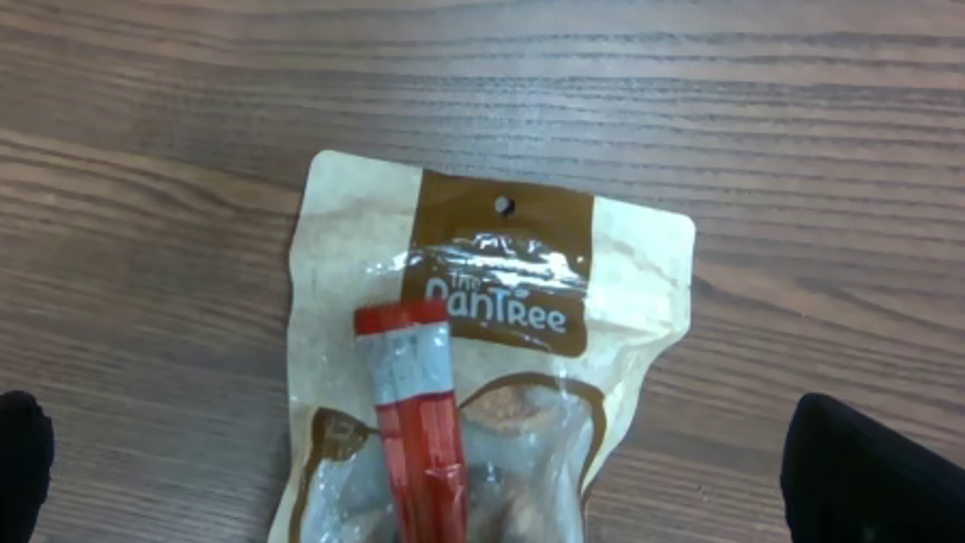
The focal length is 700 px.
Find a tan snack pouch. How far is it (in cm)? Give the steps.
Location: (556, 267)
Edges: (467, 522), (499, 184)
Size in pixels = √((499 - 467)² + (522 - 184)²) = 340 px
Actual size ≈ 12.6 cm
Distance = focal length × actual size / size in pixels = 700 × 12.6 / 340 = 25.9 cm
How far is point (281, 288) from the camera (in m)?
0.279
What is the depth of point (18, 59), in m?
0.271
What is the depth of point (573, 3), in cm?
27.4
